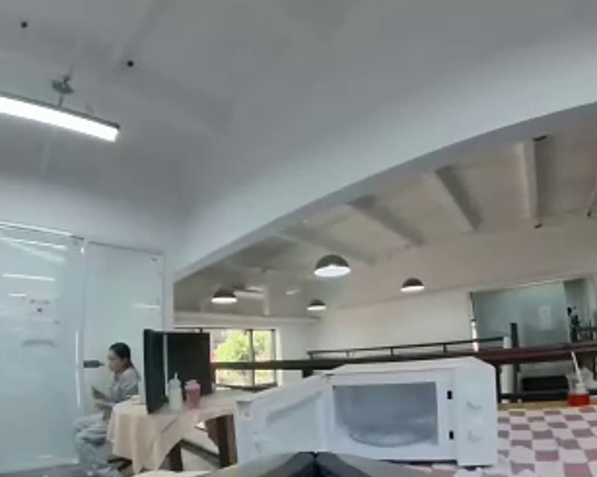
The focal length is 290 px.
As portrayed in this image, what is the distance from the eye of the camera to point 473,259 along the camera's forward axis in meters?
5.255

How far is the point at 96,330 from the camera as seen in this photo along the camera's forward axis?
9.019 feet

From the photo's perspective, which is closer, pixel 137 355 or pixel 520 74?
pixel 520 74

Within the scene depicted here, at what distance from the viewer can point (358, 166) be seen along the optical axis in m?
2.050

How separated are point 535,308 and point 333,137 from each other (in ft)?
17.030

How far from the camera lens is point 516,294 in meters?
4.811

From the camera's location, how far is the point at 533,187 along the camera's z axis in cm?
407.7

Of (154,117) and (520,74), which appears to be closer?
(520,74)

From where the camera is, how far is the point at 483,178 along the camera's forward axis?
14.250 feet

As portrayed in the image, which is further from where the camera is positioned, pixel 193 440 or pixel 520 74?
pixel 193 440

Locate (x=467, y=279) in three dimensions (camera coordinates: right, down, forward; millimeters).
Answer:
(3315, 703, 5217)

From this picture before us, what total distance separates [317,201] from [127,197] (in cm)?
243.7

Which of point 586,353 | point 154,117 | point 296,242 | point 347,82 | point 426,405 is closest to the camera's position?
point 426,405

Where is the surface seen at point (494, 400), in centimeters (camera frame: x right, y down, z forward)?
(45.1, 35.2, 52.0)

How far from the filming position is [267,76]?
2.920 m

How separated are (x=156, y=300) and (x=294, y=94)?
2.707m

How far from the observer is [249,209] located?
2.792 m

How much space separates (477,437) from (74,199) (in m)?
3.874

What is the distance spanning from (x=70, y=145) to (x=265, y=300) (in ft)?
12.839

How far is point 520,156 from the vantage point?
375.2 cm

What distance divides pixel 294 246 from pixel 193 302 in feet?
7.259

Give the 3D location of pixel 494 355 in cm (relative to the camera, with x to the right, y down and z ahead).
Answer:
(93.6, 52.1, 114.6)

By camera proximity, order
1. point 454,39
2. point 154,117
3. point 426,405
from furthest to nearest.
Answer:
1. point 154,117
2. point 454,39
3. point 426,405
